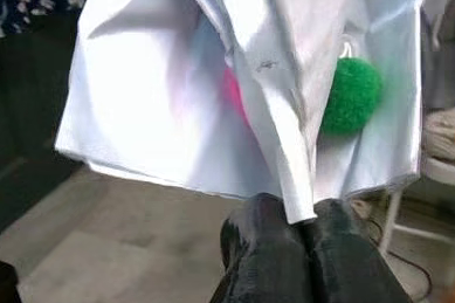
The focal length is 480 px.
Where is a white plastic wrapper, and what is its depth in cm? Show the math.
Position in the image: (157, 52)
Edges: (74, 60), (418, 74)
Apparent span = √((418 − 74)² + (74 − 60)²) = 344 px
Physical span ≈ 8.6 cm
Distance = focal length × physical span ÷ apparent span = 480 × 8.6 ÷ 344 = 12.0 cm
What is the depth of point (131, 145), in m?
0.114
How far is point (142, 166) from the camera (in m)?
0.117
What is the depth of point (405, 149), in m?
0.116
